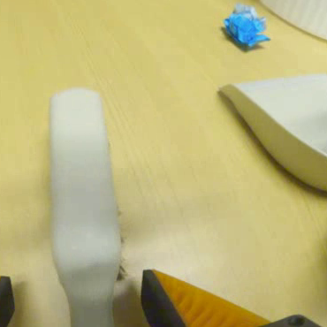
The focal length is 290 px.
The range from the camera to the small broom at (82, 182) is 14.2 cm.
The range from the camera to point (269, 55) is 35.8 cm.
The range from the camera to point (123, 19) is 35.1 cm.
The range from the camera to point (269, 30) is 40.4 cm.
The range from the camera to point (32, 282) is 16.1 cm.
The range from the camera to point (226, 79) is 30.8 cm.
